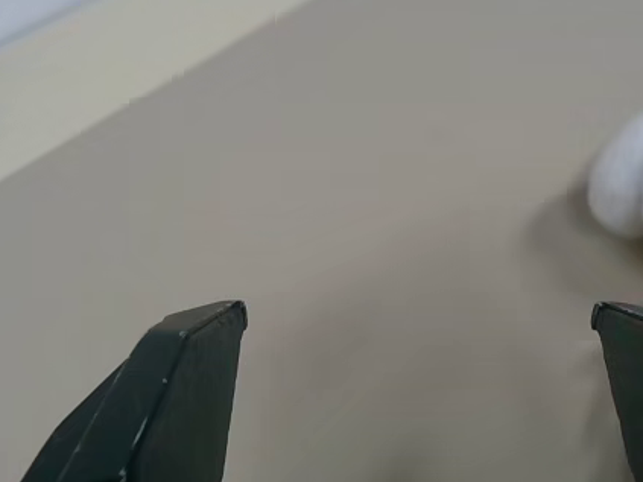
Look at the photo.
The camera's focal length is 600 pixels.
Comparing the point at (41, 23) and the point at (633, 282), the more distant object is the point at (41, 23).
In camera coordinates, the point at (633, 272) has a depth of 18.8 centimetres.
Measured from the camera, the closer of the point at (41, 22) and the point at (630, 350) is the point at (630, 350).
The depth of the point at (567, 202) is 21.4 centimetres.
